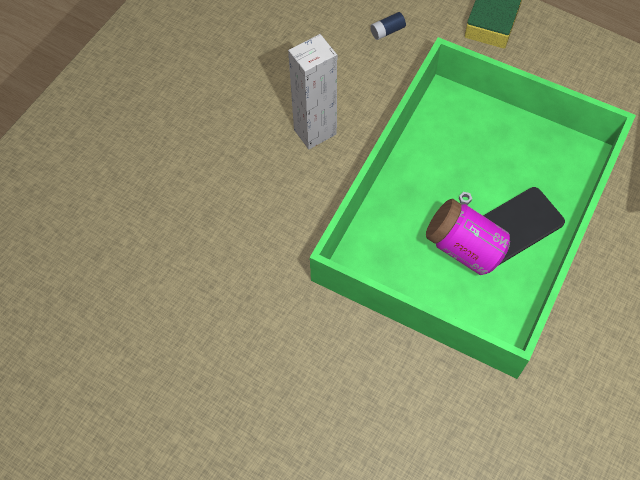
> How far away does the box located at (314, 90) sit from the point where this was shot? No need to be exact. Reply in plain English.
From the lens, the box located at (314, 90) is about 1138 millimeters away.
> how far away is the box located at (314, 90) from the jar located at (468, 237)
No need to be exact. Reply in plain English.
The jar located at (468, 237) and the box located at (314, 90) are 281 millimeters apart.
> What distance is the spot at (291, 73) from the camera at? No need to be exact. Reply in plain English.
The depth at the spot at (291, 73) is 1143 millimeters.
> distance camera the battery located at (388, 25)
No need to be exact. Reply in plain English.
From where the picture was taken, the battery located at (388, 25) is about 1327 millimeters away.
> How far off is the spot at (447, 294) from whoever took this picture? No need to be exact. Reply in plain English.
The depth of the spot at (447, 294) is 1150 millimeters.
